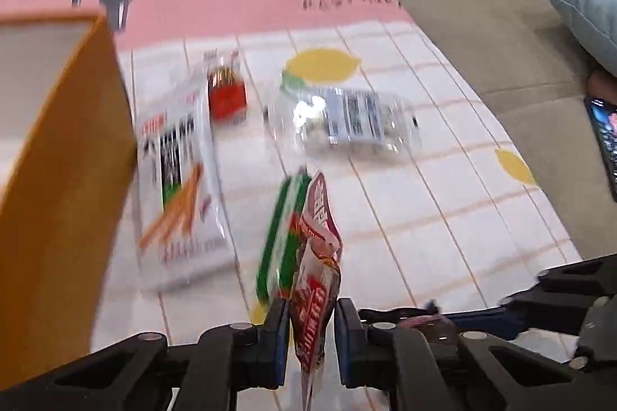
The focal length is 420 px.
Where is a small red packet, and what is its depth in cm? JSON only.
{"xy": [227, 93], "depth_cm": 27.4}
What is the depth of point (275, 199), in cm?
26.8
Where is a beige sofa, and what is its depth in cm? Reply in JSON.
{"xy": [454, 3], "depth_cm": 45.6}
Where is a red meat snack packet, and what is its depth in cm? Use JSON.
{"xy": [315, 284], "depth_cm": 14.5}
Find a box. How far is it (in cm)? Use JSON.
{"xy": [44, 199], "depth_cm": 14.4}
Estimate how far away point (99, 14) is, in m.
0.172
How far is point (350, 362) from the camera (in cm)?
10.0
